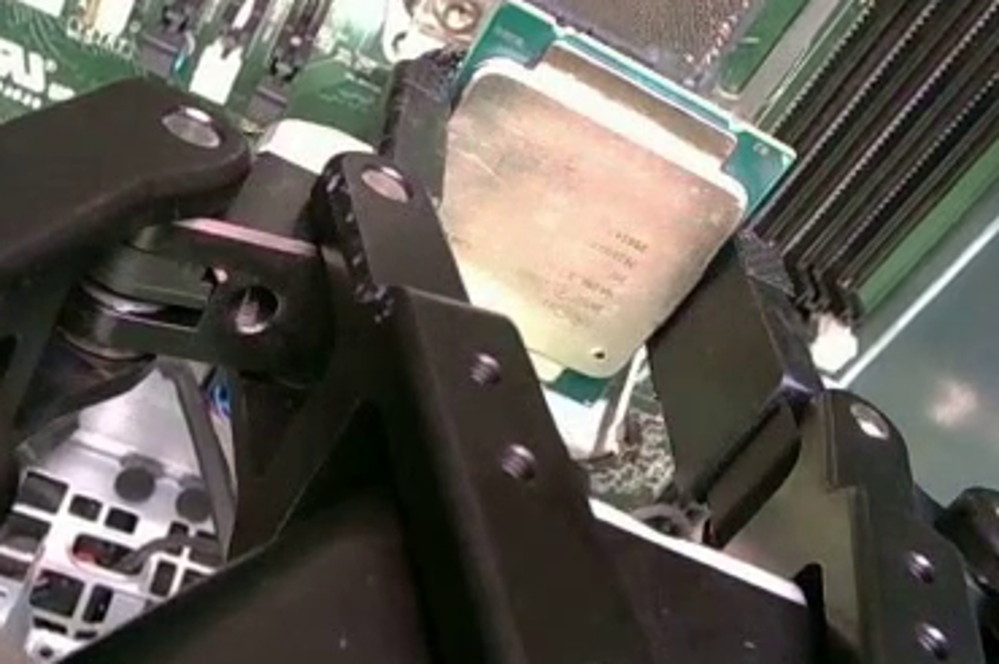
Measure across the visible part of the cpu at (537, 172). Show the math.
Physical size: about 4.3 cm
Edge pixels: (455, 111), (691, 287)
Apparent size = sqrt((691 - 455)^2 + (287 - 111)^2) = 294 px
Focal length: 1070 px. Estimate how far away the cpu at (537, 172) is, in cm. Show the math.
Distance = focal length * physical size / apparent size = 1070 * 4.3 / 294 = 15.6 cm
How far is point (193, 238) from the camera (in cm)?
10.3
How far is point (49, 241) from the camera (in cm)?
8.5
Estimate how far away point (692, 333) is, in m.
0.16
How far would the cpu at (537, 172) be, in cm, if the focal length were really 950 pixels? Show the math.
Distance = focal length * physical size / apparent size = 950 * 4.3 / 294 = 13.9 cm
